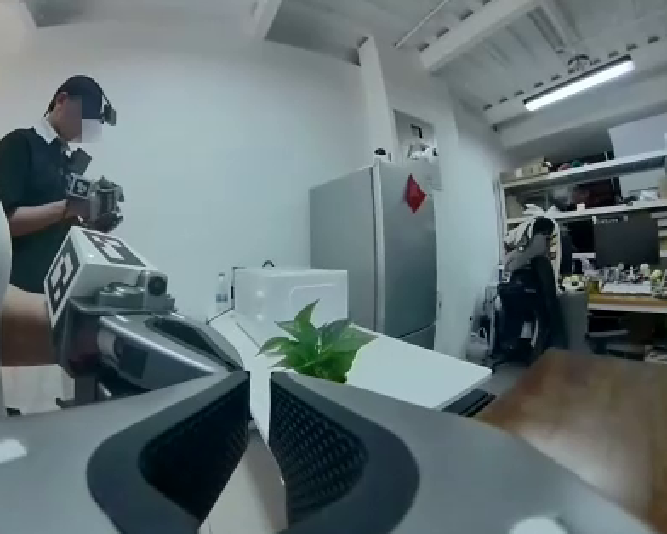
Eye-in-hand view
distance camera to pixel (128, 228) (m)	1.1
depth at pixel (307, 39) (m)	1.7
d(pixel (307, 39), pixel (128, 228)) (m)	2.0
nearest to cam (pixel (402, 330)|pixel (480, 177))	pixel (402, 330)
3D dist pixel (225, 298) to pixel (113, 177) (m)	1.0
camera range to pixel (250, 220) (m)	1.5
